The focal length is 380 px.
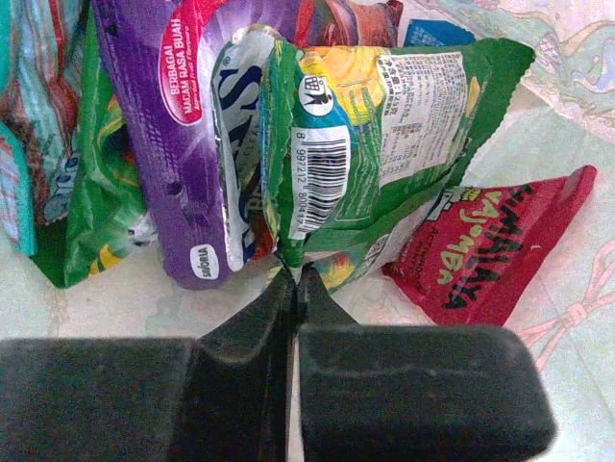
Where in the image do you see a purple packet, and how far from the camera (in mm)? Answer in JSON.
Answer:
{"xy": [159, 125], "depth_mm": 122}

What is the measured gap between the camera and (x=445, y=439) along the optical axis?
0.096 feet

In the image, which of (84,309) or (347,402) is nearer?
(347,402)

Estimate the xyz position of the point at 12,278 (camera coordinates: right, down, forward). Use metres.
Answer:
(-0.130, 0.022, 0.161)

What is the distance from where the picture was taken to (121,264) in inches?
7.09

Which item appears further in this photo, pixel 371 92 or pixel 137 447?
pixel 371 92

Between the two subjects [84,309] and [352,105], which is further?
[84,309]

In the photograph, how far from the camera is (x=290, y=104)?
10.4 centimetres

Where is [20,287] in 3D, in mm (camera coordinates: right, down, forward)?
(-127, 25, 161)

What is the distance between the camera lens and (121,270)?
18.0cm

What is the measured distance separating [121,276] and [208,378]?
0.169 meters

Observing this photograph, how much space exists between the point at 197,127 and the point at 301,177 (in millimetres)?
38

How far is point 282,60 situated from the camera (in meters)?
0.100

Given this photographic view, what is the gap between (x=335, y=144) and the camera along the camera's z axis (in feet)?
0.359

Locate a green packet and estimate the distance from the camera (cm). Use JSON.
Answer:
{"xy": [384, 125], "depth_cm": 11.9}

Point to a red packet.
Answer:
(500, 250)

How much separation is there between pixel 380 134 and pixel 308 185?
1.09 inches

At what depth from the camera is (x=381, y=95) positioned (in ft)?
0.375

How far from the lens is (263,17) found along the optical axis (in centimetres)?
11.5

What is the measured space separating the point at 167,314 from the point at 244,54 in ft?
0.410
